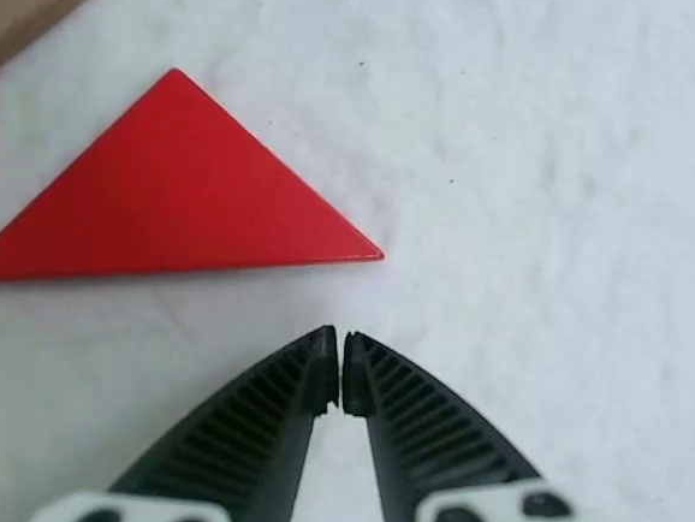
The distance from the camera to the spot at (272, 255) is 13.1 centimetres.
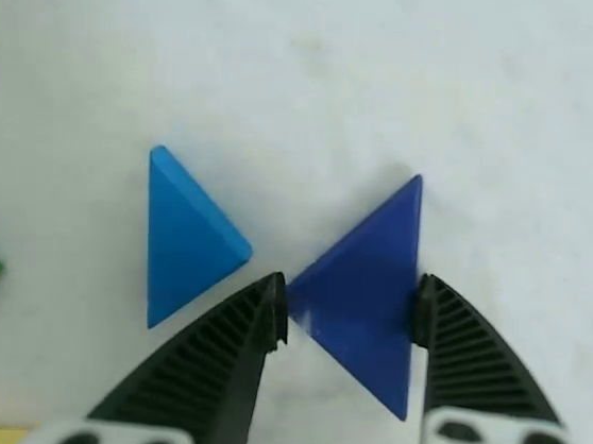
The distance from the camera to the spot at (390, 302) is 12.4 centimetres.
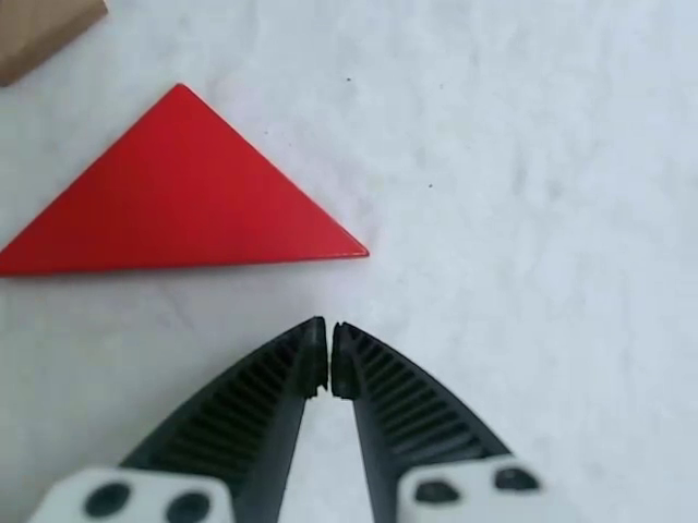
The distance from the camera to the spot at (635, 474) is 14.9 centimetres.
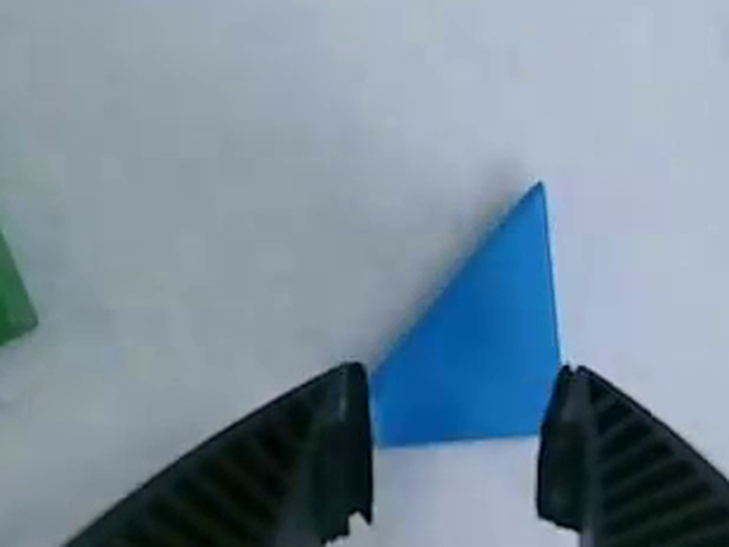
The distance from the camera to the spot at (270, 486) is 10.9 centimetres.
